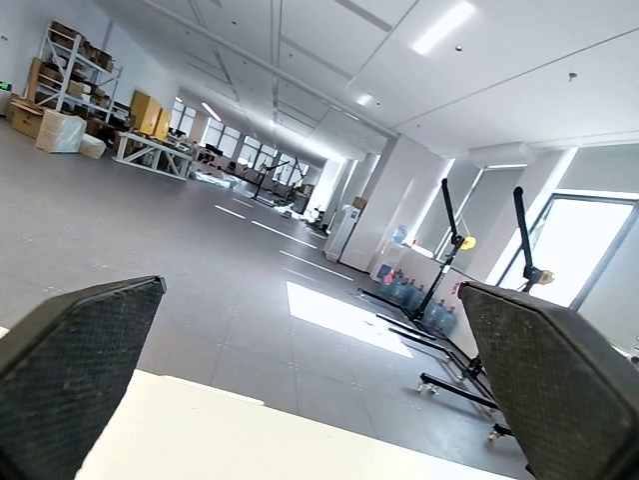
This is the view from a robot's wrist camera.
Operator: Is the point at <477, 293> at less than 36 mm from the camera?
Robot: no
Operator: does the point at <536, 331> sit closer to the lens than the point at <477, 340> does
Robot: yes
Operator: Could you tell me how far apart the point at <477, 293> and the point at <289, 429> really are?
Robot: 481 mm
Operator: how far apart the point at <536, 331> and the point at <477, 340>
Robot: 23 mm
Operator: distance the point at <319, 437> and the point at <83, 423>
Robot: 498 mm
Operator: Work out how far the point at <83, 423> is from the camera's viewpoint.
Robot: 64 mm
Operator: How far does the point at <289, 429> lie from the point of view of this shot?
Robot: 482 mm
